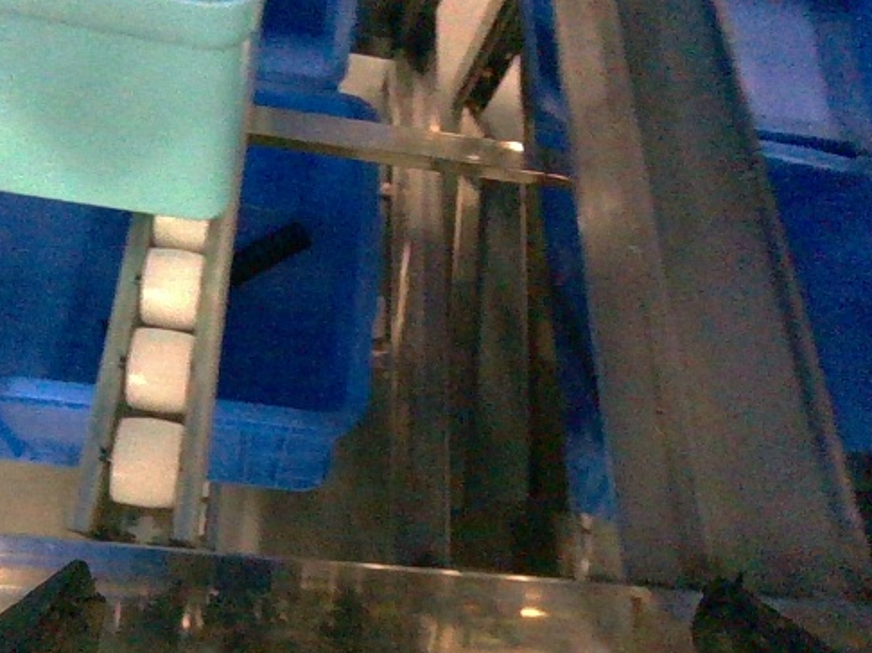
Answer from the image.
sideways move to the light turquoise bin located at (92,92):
9.0cm to the left
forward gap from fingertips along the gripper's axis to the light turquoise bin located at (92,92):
17.6cm
